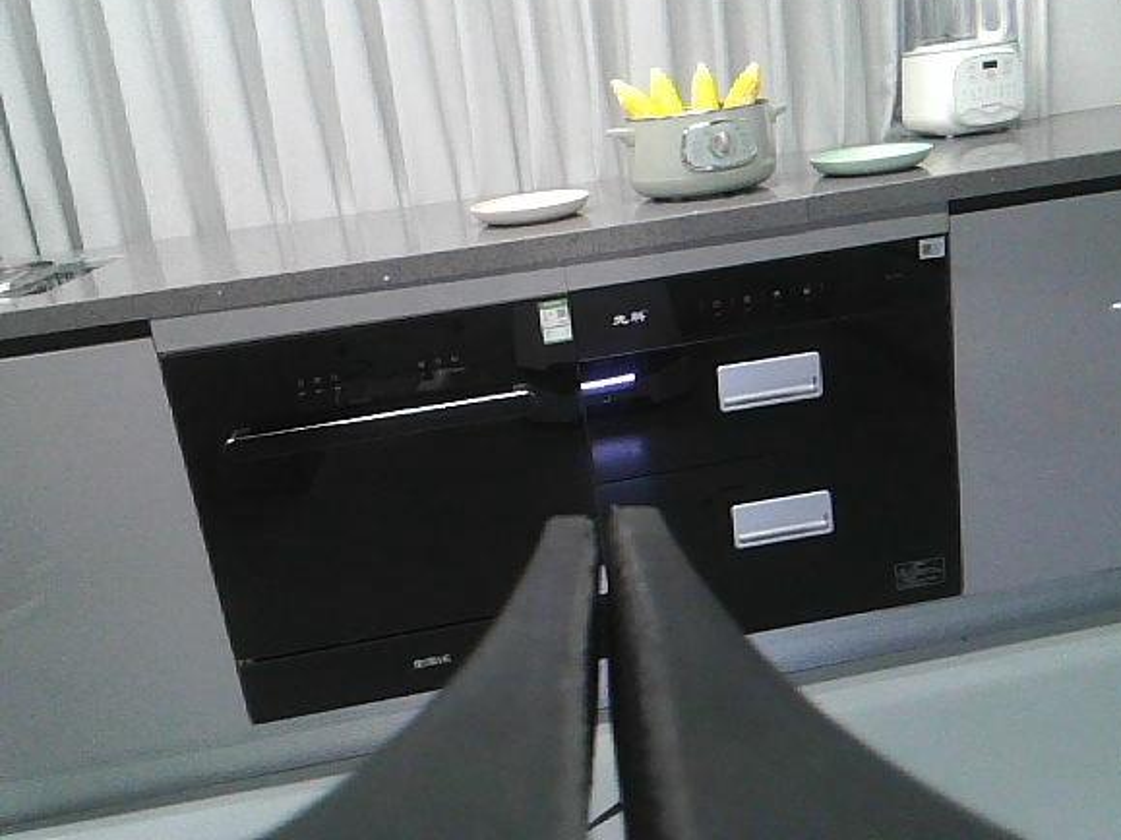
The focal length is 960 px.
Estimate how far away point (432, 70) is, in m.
1.949
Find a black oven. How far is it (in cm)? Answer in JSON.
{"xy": [767, 403], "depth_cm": 151.8}
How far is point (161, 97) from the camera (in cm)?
192.6
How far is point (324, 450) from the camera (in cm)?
143.5
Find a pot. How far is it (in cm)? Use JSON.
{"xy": [694, 153], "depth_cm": 148.9}
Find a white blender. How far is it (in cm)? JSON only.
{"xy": [961, 66], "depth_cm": 184.9}
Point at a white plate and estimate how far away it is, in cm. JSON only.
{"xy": [531, 206], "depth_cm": 162.7}
